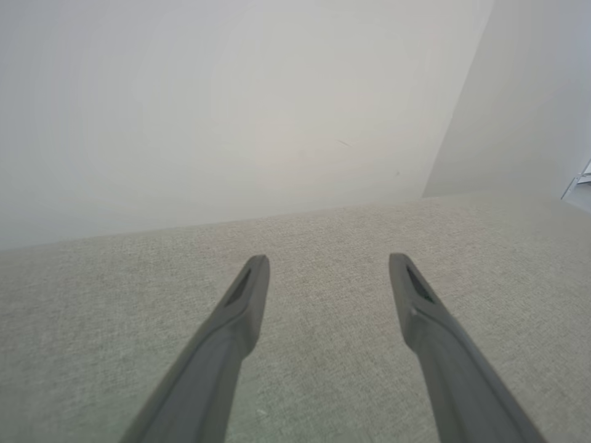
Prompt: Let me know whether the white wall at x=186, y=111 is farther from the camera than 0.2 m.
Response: Yes

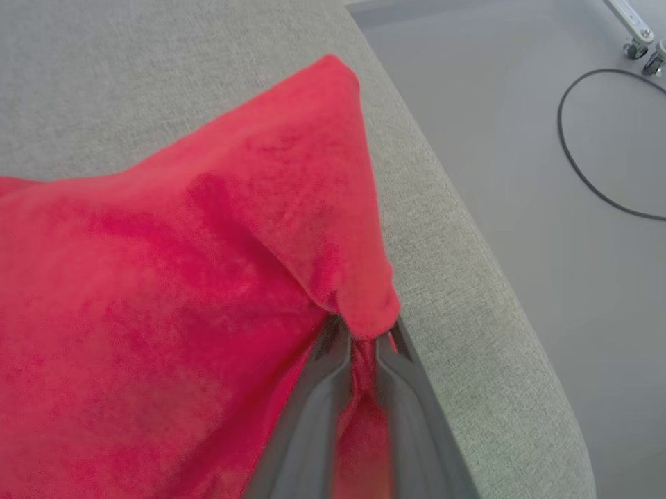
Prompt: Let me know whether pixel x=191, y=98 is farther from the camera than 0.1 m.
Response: Yes

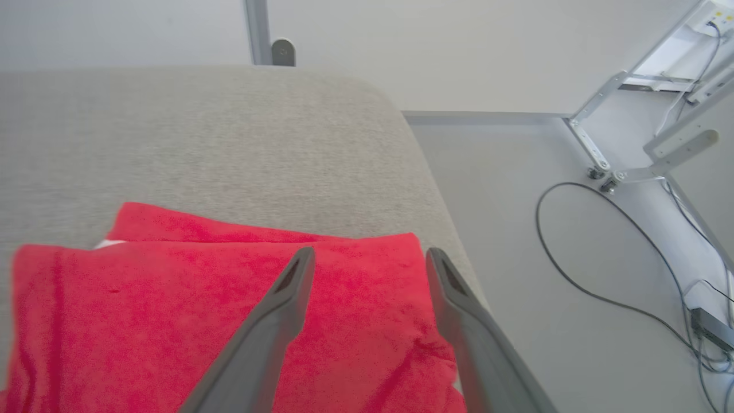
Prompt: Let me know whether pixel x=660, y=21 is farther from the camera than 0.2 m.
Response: Yes

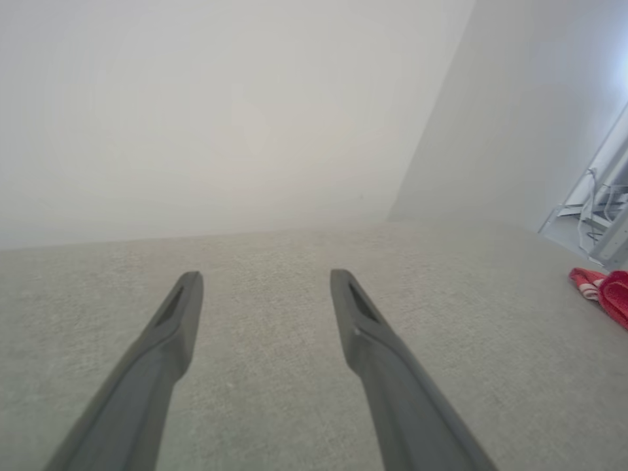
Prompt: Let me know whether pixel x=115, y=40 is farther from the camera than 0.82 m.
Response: No

